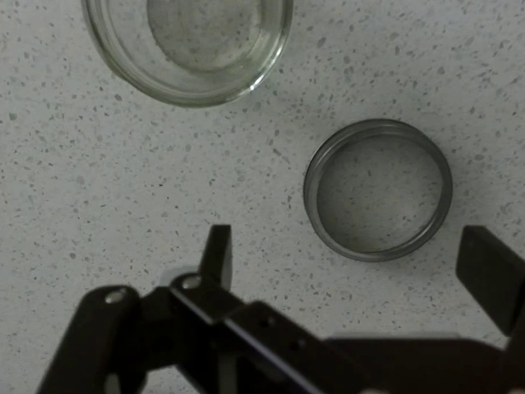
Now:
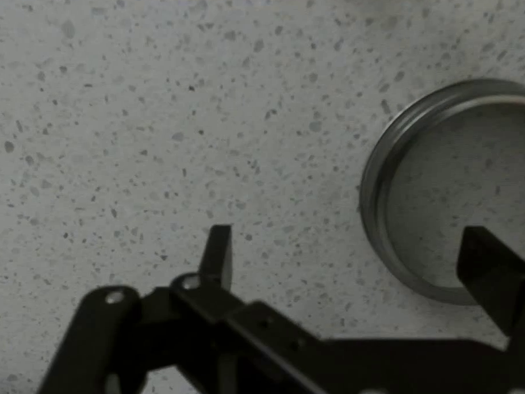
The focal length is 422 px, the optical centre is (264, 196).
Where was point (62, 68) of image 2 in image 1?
[85, 201]
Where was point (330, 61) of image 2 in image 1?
[232, 140]
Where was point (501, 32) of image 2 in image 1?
[324, 85]
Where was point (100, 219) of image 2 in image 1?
[139, 277]
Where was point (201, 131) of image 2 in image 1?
[176, 206]
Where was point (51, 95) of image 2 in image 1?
[84, 218]
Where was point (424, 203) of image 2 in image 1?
[328, 197]
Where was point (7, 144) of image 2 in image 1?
[71, 254]
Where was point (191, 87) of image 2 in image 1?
[160, 184]
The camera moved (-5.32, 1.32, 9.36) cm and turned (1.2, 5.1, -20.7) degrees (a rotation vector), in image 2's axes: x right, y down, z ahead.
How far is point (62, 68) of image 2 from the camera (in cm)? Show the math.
Same point in image 1: (85, 201)
Lens distortion: small
With the camera's turn undone = (85, 201) rotated by (-1.2, -5.1, 20.7) degrees = (49, 137)
Parallax in y = 137 - 68 = 69 px
Pixels from centre = 137 - 196 = -59 px
Depth = (focal length × move down - pixels from centre × move ahead) / parallax = (422 × 1.32 - (-59) × 9.36) / 69 = (557.04 - (-552.24)) / 69 = 1109.28 / 69 = 16.1 cm
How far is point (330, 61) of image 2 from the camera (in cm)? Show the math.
Same point in image 1: (232, 140)
Lens distortion: small
With the camera's turn undone = (232, 140) rotated by (-1.2, -5.1, 20.7) degrees = (215, 134)
Parallax in x = 215 - 330 = -115 px
Pixels from centre = 215 - 264 = -49 px
Depth = (focal length × move right - pixels from centre × move ahead) / parallax = (422 × (-5.32) - (-49) × 9.36) / (-115) = (-2245.04 - (-458.64)) / (-115) = -1786.4 / (-115) = 15.5 cm
